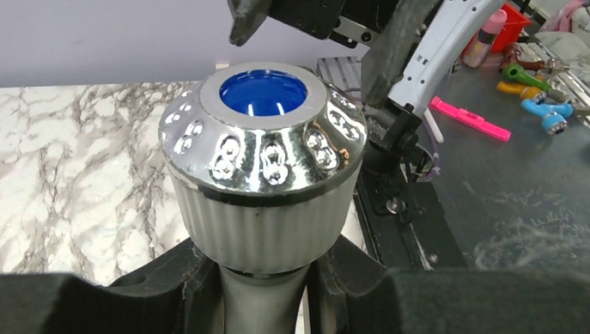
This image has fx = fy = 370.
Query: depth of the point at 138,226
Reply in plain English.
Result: About 54.9 centimetres.
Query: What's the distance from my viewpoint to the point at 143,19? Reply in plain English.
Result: About 70.2 centimetres from the camera.
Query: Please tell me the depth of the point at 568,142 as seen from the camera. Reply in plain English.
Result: Approximately 71.7 centimetres.
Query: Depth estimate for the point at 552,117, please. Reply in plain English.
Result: Roughly 72.0 centimetres.
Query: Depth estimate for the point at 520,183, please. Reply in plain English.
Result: 64.6 centimetres.
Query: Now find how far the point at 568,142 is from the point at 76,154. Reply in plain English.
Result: Approximately 90.7 centimetres.
